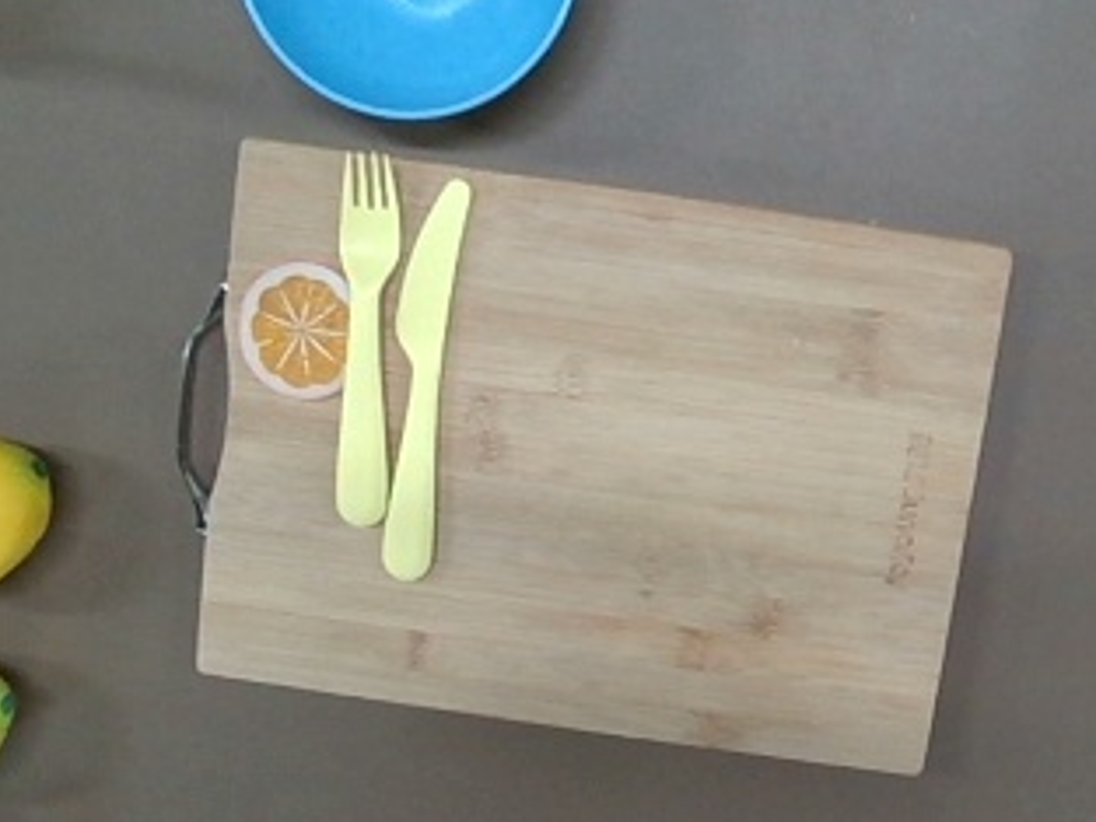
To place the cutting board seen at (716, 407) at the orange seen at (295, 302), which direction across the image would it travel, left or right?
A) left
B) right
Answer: A)
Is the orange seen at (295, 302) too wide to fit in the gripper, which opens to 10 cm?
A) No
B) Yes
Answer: A)
